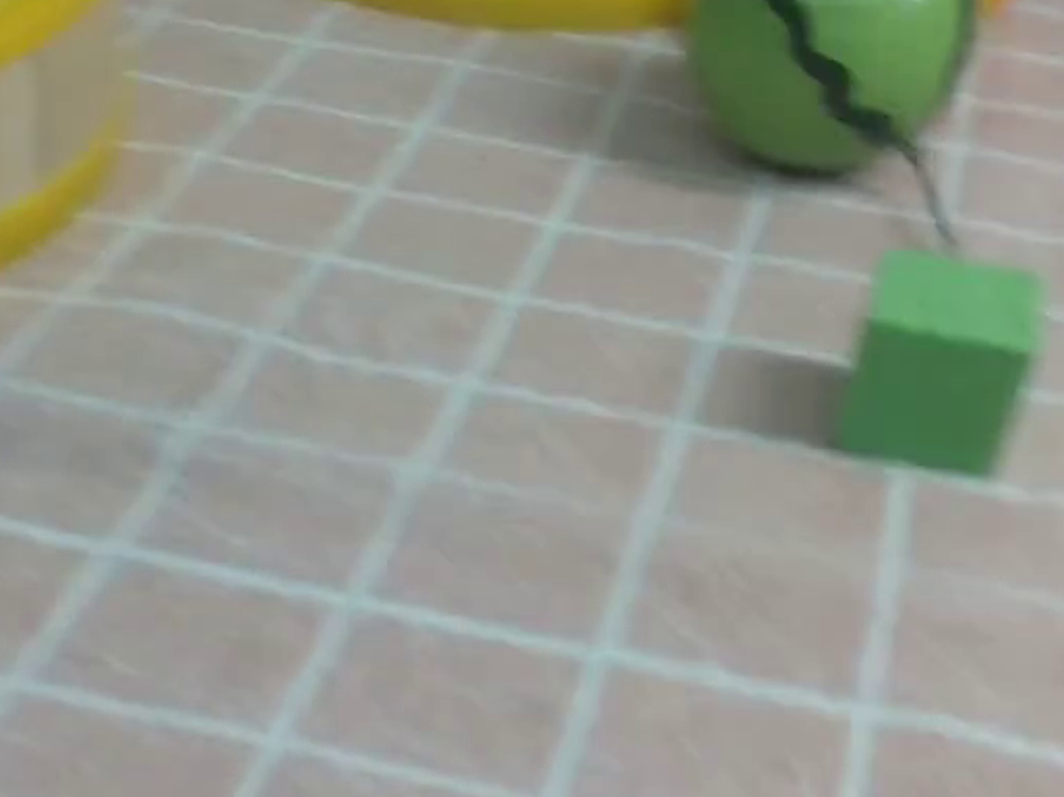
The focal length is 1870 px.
check: width of the green cube < 0.06m? Reply YES or NO.
YES.
Depth reading at the green cube?
Around 0.383m.
